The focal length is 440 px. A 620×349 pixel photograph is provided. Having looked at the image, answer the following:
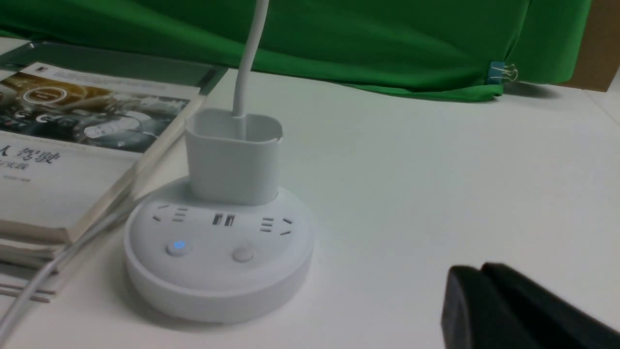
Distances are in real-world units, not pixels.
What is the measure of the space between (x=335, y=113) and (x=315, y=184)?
0.158 m

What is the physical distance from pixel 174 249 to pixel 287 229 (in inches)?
3.14

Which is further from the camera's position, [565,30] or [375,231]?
[565,30]

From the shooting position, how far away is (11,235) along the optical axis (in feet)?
0.938

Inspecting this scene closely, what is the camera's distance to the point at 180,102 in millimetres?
452

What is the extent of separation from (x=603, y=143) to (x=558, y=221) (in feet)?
0.738

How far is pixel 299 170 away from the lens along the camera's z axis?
0.432 m

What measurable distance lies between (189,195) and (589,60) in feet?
2.106

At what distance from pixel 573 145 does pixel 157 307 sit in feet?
1.714

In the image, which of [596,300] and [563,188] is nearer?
[596,300]

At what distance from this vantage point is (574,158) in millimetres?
527

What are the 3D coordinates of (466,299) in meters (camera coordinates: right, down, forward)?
(0.035, 0.027, 0.099)

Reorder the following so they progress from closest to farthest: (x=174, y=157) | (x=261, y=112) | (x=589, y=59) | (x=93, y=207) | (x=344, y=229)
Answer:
(x=93, y=207) < (x=344, y=229) < (x=174, y=157) < (x=261, y=112) < (x=589, y=59)

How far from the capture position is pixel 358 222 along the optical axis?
1.243 ft

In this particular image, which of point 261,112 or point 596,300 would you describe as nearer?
point 596,300

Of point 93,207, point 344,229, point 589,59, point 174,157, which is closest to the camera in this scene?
point 93,207

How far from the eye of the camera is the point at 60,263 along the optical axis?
0.292 meters

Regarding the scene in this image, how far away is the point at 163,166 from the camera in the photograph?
40.7 centimetres

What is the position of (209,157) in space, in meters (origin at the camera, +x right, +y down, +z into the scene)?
(-0.073, -0.016, 0.318)

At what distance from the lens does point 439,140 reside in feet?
1.708

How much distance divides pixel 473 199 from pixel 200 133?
268mm

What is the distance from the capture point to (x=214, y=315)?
27.1 centimetres

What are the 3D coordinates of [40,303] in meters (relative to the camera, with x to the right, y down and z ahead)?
(-0.168, 0.078, 0.274)
